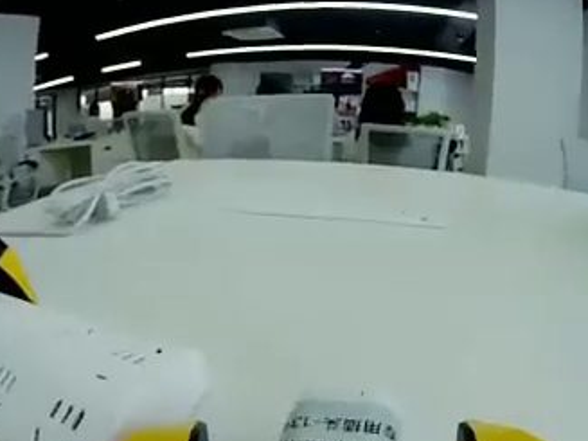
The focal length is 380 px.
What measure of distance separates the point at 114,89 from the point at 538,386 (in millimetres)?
5794

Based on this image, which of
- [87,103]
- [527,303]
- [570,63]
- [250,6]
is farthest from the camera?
[87,103]

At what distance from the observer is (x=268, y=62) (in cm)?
500.7

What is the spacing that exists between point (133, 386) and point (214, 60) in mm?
5517

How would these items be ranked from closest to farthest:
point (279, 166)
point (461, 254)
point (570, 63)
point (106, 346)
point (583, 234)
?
1. point (106, 346)
2. point (461, 254)
3. point (583, 234)
4. point (279, 166)
5. point (570, 63)

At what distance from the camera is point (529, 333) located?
0.668 ft

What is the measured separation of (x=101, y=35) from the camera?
4378 mm

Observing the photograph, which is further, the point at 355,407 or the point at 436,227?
the point at 436,227

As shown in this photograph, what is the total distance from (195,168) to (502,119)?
7.354 ft

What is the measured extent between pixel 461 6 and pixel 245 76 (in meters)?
3.004

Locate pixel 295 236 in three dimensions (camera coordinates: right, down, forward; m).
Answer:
(0.002, 0.017, 0.396)

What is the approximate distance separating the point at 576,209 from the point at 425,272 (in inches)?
20.79

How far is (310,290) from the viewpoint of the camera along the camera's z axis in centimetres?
27.2

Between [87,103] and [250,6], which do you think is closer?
[250,6]

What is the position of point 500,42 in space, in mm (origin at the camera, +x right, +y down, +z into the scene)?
(1370, -1281, 2138)

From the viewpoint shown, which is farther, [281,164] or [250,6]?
[250,6]

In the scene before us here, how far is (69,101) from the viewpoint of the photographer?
15.697ft

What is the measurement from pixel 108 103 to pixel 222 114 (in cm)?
448.9

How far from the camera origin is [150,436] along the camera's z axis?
0.087m

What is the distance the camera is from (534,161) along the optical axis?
7.436 ft

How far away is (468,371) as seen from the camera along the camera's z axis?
17.4 centimetres

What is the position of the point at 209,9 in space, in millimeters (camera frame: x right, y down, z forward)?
(-1140, -2741, 4315)

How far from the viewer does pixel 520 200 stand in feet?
2.061
